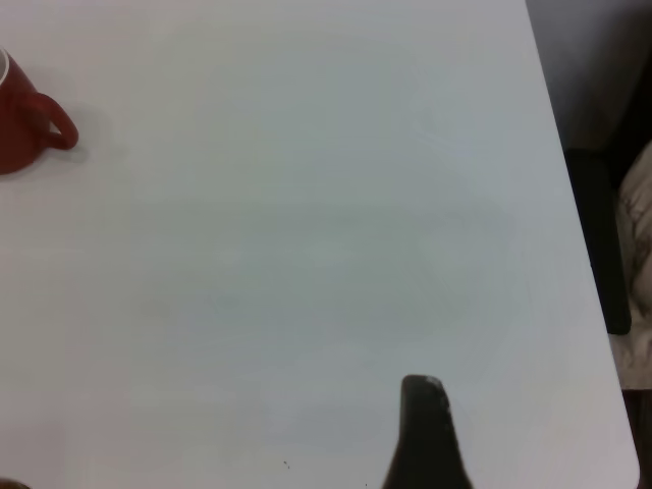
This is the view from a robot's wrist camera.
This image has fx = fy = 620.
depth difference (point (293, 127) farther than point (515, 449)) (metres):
0.14
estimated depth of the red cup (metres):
0.53
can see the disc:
no
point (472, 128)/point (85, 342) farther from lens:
point (472, 128)
